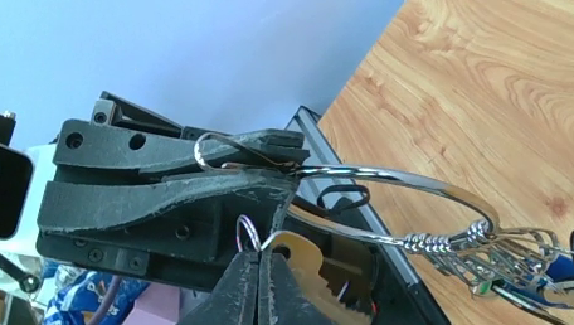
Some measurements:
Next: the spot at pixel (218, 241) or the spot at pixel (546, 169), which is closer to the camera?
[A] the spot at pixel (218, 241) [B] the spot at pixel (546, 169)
A

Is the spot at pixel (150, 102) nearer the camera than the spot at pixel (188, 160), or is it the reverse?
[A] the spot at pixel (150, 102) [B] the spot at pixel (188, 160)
B

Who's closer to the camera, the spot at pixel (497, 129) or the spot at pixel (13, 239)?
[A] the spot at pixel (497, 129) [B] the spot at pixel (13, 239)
B

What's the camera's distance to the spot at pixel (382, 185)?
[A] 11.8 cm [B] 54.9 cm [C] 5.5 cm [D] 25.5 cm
B

